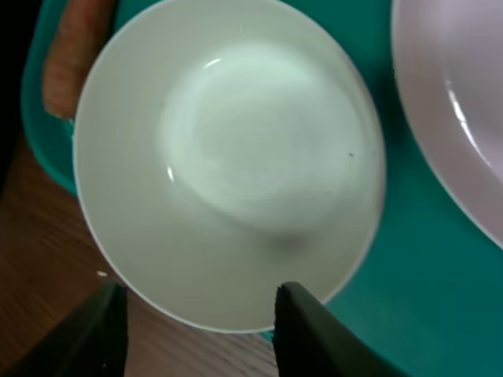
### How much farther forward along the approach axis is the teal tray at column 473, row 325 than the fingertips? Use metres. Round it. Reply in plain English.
Projected onto the approach axis, the distance from the fingertips to the teal tray at column 473, row 325 comes to 0.04 m.

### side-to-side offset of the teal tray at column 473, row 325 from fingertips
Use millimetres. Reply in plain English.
Centering the tool tip on the teal tray at column 473, row 325 calls for a sideways translation of 100 mm to the right.

